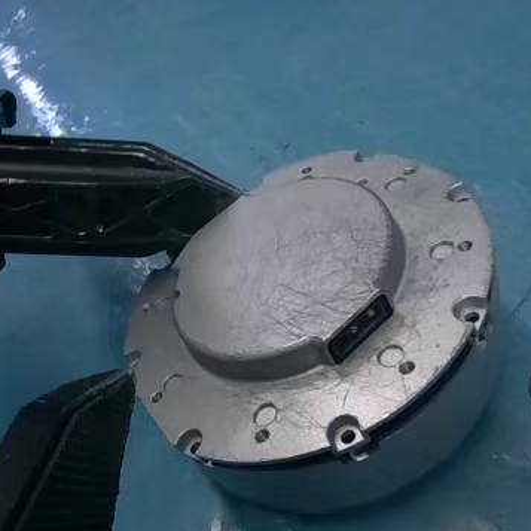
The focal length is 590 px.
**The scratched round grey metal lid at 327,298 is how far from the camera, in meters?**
Depth: 0.119 m.

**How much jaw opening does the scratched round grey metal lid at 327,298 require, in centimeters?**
Best guess: 8.7 cm.

